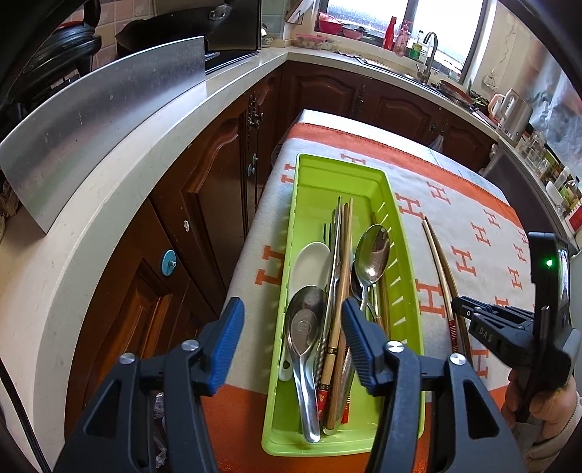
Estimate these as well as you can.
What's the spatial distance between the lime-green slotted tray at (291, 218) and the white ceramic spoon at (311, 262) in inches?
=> Around 1.7 inches
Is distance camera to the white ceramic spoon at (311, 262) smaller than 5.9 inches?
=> No
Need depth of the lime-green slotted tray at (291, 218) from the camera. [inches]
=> Around 7.8 inches
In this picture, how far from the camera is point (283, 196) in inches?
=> Around 11.0 inches
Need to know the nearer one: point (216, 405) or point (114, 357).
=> Point (216, 405)
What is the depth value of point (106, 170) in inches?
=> Around 5.5 inches
